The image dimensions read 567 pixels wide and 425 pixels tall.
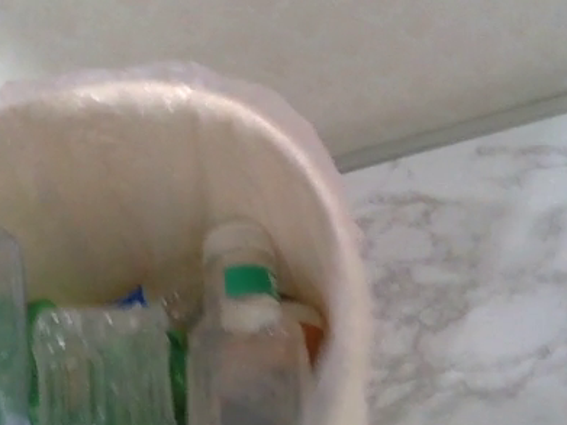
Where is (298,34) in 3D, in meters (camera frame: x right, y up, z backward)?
(0.012, 0.154, -0.511)

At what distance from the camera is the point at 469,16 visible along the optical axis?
53.0cm

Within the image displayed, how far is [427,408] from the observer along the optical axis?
444mm

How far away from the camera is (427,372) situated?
0.46m

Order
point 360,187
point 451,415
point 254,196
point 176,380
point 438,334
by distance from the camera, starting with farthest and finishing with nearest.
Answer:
point 360,187 → point 438,334 → point 451,415 → point 254,196 → point 176,380

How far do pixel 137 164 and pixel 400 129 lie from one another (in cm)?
37.8

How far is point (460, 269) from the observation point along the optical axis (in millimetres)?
511

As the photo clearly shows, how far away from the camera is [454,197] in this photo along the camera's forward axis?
1.824ft

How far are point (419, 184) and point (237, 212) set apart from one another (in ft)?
0.97

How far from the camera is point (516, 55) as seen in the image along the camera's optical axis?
0.57 m

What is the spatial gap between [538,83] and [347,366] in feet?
1.75

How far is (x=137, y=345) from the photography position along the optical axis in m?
0.26

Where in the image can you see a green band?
(250,280)

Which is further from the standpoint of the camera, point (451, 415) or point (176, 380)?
point (451, 415)

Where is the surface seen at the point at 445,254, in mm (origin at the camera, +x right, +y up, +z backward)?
(148, -39, -522)

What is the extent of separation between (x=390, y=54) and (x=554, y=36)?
161 mm

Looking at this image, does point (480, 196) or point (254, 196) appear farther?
point (480, 196)

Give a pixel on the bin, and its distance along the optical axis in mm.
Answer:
(99,153), 311 mm

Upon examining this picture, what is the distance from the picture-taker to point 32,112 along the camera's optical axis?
0.29m
